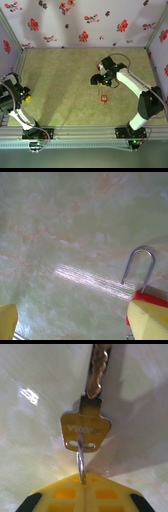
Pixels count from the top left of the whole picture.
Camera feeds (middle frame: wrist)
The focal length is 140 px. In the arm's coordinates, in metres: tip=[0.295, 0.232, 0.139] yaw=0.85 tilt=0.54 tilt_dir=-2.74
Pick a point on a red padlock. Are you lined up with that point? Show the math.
Red padlock: at (149, 298)
Going straight down, the gripper lands at: (113, 262)
Gap right in the image ≈ 0.048 m
Gap up in the image ≈ -0.040 m
Image right, in the arm's axes = (cos(yaw), sin(yaw)) = (cos(0.85), sin(0.85)) = (0.660, 0.751)
Image up, in the arm's axes = (-sin(yaw), cos(yaw)) = (-0.751, 0.660)
Move = gap right × image right + gap up × image up = 0.048 × (0.660, 0.751) + (-0.040) × (-0.751, 0.660) = (0.062, 0.010) m
New position = tip + move = (0.295, 0.232) + (0.062, 0.010) = (0.357, 0.242) m
Distance to move = √(0.062² + 0.010²) = 0.063 m
Lined up (within 0.02 m)? 0.063 ≥ 0.02, so no
